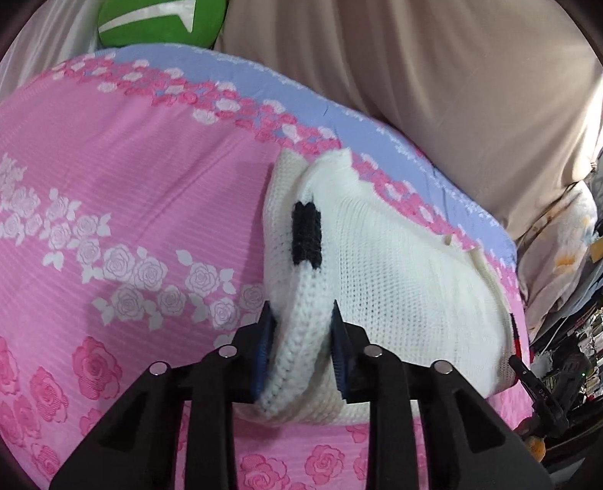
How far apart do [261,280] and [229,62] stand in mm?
465

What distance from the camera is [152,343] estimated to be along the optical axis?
11.7 centimetres

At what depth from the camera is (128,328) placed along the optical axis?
114mm

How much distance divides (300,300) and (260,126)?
0.883ft

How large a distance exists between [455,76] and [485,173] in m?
0.331

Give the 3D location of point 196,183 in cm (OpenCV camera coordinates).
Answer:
(-9.6, -5.6, 19.5)

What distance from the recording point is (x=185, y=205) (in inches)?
7.03

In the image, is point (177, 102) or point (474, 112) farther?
point (474, 112)

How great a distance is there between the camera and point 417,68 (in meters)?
0.389

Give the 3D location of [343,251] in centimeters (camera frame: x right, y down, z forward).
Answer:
(3.5, 0.6, 19.4)

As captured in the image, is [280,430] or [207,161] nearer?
[280,430]

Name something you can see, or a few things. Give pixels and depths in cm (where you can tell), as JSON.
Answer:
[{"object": "white knit sweater", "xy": [396, 272], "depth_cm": 21.0}, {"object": "pink rose bedspread", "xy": [108, 149]}, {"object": "beige curtain", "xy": [434, 73], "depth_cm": 38.3}, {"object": "black band", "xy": [306, 234]}, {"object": "green cushion", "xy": [159, 19]}]

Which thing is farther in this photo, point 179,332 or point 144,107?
point 144,107

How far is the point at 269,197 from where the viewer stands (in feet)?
0.630

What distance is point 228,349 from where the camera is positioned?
0.077m

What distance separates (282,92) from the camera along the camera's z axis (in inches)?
14.74

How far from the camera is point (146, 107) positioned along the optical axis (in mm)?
218

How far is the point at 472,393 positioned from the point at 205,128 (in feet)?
1.046
